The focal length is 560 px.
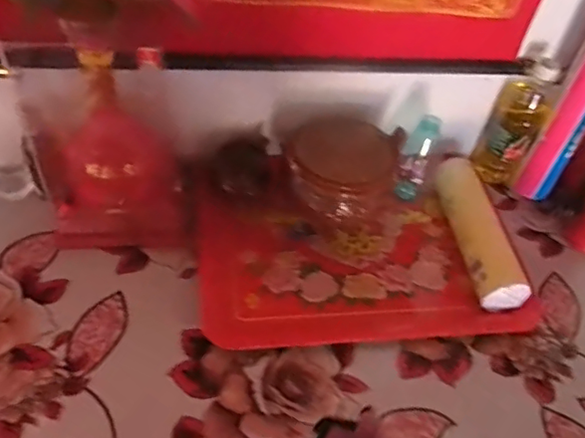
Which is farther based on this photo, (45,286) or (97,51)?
(45,286)

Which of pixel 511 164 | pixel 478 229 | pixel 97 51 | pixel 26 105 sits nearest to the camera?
pixel 97 51

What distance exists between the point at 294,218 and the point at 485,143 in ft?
1.075

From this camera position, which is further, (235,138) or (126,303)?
(235,138)

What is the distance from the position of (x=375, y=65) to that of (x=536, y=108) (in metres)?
0.238

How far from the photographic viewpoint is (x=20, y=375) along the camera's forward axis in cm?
62.7

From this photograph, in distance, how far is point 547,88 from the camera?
78.8cm

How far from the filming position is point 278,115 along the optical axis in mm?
805

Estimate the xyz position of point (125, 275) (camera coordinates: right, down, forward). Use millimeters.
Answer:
(-214, 72, 724)

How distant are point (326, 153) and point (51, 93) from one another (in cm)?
34.8

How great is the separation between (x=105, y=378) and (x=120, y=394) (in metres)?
0.026

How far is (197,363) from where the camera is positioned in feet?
2.138

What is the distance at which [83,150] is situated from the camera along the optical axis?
69.3cm

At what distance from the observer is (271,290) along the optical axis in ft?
2.376

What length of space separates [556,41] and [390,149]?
0.284m

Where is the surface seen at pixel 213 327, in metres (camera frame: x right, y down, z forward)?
(-0.094, 0.130, 0.680)

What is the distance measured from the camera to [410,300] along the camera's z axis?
73.2 centimetres

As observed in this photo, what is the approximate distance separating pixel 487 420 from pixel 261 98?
0.554 m

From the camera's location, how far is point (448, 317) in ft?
2.351

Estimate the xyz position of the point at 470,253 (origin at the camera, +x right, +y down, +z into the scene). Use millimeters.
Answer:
(241, 46, 747)

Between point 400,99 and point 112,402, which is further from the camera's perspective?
point 400,99

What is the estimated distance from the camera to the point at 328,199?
73.3cm

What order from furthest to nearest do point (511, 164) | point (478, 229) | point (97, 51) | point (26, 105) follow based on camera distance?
point (511, 164), point (478, 229), point (26, 105), point (97, 51)
